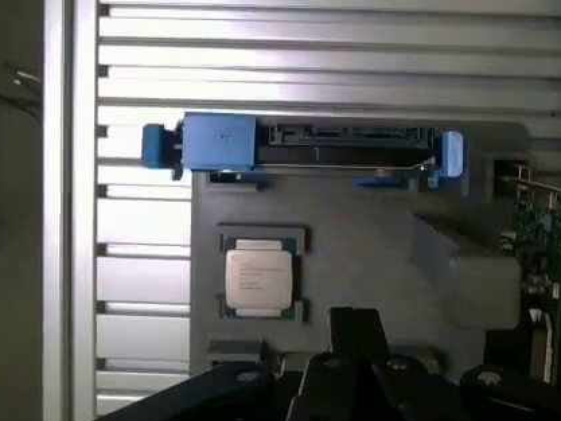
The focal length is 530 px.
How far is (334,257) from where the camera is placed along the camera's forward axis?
1.137ft

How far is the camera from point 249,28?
0.342 metres

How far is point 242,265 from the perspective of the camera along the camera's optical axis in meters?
0.338

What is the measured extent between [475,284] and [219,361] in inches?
7.46

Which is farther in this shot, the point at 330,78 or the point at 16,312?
the point at 16,312

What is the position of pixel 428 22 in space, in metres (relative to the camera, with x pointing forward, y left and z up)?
(0.334, -0.097, 0.123)

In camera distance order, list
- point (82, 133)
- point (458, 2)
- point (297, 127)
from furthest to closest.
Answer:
point (82, 133) > point (458, 2) > point (297, 127)

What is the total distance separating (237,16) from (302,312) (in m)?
0.197

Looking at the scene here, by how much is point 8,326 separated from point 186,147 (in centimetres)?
124.5

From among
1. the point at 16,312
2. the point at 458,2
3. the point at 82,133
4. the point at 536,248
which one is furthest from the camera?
the point at 16,312

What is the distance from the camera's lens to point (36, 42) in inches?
45.01

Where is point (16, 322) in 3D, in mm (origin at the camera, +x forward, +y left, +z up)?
(1249, 600, -253)

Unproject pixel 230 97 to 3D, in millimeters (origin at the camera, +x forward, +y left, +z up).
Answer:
(348, 33, 75)

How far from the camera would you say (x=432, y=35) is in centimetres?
33.5

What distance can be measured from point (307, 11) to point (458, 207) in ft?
0.529

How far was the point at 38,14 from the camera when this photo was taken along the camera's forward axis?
1.136m

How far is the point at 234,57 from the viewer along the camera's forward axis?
34.5 cm

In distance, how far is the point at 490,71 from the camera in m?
0.335

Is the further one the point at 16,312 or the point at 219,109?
the point at 16,312

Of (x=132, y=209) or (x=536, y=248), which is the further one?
(x=132, y=209)

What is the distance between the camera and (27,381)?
4.151 feet

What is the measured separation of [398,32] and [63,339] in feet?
1.006

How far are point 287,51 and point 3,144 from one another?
1.061 metres
